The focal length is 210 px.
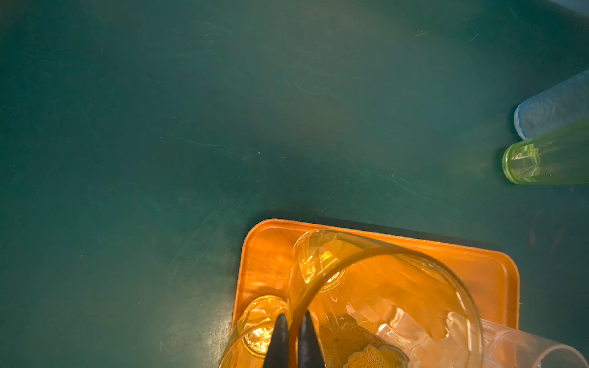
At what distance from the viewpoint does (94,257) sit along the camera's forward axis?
209 mm

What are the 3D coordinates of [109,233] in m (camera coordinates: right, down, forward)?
(-0.186, 0.029, 0.213)

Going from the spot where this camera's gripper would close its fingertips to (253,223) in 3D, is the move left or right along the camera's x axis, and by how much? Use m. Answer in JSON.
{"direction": "left", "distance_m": 0.041}

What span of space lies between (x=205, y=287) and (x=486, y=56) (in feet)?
1.662

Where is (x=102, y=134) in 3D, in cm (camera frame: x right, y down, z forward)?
(-19.8, -6.9, 21.7)

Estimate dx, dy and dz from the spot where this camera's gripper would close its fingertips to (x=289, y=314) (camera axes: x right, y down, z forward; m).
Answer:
(0.000, -0.001, 0.006)

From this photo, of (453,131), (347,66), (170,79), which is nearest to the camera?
(170,79)

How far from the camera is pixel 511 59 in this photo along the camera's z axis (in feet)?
1.079

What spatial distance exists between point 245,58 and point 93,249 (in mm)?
257

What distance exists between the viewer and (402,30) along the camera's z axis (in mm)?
295

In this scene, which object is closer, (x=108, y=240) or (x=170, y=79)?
(x=108, y=240)

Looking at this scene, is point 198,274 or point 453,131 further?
point 453,131

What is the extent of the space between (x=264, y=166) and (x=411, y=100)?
227 millimetres

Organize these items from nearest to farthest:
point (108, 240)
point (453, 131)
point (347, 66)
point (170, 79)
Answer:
point (108, 240) < point (170, 79) < point (347, 66) < point (453, 131)

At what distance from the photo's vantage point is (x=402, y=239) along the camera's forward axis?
267mm

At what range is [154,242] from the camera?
8.62 inches

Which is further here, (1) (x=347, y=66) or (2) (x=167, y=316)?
(1) (x=347, y=66)

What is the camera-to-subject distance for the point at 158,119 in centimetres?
22.8

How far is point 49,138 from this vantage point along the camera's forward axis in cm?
20.9

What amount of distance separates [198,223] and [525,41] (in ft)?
1.845

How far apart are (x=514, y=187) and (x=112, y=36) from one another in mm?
563

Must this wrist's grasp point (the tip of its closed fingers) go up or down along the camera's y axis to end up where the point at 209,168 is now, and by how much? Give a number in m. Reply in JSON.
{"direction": "up", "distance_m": 0.087}

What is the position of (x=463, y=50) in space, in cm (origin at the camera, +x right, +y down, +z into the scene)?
(26.3, -21.7, 31.3)

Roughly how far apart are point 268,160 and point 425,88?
0.826 feet

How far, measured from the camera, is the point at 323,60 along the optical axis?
0.270m

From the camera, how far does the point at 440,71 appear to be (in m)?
0.303

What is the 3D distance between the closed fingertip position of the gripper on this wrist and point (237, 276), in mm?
150
